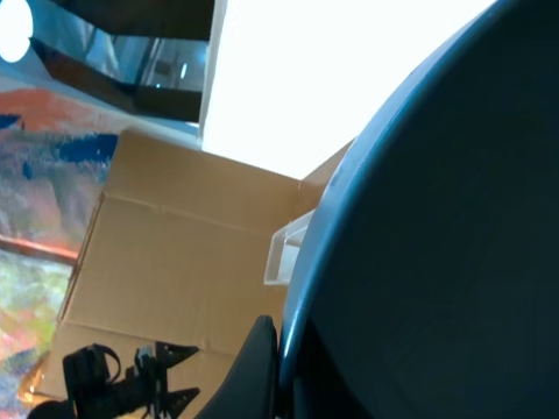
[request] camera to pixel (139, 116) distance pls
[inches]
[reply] Maybe 48.6 in.
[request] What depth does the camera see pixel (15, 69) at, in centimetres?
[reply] 116.0 cm.
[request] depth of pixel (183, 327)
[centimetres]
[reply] Maybe 115.3 cm.
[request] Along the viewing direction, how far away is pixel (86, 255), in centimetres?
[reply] It's about 112.5 cm away.
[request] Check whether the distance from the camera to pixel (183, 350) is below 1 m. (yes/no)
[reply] Yes.
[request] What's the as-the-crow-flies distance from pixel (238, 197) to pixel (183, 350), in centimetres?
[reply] Straight line: 64.9 cm.
